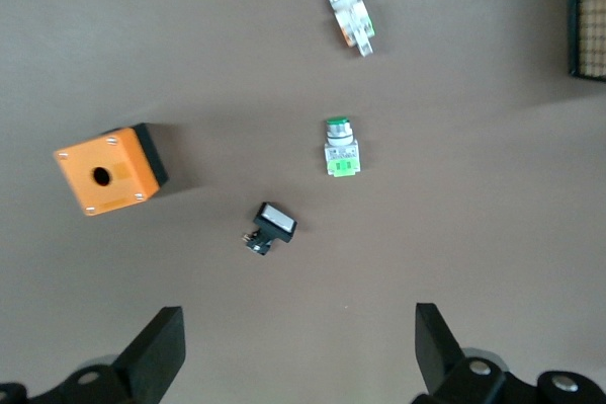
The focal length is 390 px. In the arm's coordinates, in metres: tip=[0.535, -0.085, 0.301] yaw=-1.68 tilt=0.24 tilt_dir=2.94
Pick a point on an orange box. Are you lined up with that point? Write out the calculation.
Orange box: pixel (113, 171)
Going straight down, the gripper lands at: (323, 134)
Offset right in the picture ≈ -0.217 m
Offset up in the picture ≈ -0.020 m
Picture right, in the arm's axes = (cos(yaw), sin(yaw)) = (cos(-1.68), sin(-1.68)) = (-0.109, -0.994)
Picture up, in the arm's axes = (-sin(yaw), cos(yaw)) = (0.994, -0.109)
Move = offset right * picture right + offset up * picture up = -0.217 * (-0.109, -0.994) + (-0.020) * (0.994, -0.109) = (0.004, 0.218) m
Goal = tip + move = (0.535, -0.085) + (0.004, 0.218) = (0.539, 0.133) m
Length of the move = sqrt(0.004^2 + 0.218^2) = 0.218 m
Lined up (within 0.02 m)? 0.218 >= 0.02, so no
